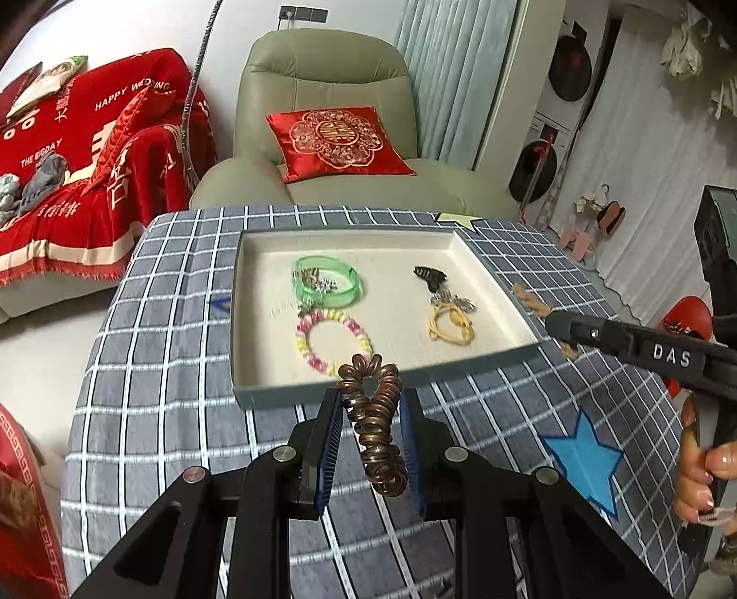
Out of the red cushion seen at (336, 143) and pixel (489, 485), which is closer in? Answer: Pixel (489, 485) is nearer the lens.
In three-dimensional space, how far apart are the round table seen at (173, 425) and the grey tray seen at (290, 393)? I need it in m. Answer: ~0.103 metres
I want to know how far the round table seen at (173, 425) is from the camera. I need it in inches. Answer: Looks like 7.2 inches.
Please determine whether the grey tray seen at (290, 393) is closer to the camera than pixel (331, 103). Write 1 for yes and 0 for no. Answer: 1
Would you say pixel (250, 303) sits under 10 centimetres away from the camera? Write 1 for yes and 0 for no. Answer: 0
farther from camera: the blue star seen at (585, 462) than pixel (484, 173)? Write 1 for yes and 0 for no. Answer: 0
